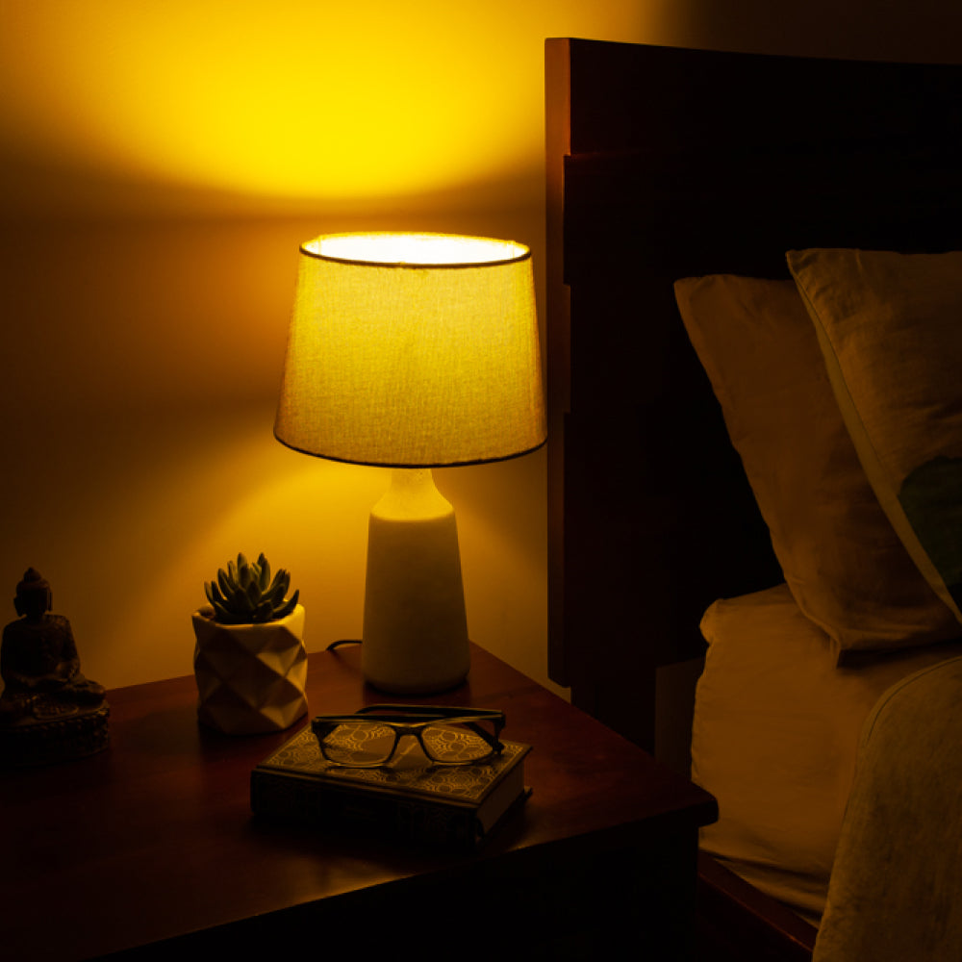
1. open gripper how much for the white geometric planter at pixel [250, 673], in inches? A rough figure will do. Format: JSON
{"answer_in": 4}
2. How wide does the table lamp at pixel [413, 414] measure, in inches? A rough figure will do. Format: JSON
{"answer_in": 8}
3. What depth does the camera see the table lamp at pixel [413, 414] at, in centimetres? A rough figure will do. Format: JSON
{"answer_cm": 136}
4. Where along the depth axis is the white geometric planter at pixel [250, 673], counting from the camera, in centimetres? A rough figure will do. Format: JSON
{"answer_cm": 139}
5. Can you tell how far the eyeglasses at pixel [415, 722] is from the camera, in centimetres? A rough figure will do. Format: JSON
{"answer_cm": 131}
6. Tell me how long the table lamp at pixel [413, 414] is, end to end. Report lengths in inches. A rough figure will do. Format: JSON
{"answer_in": 14}
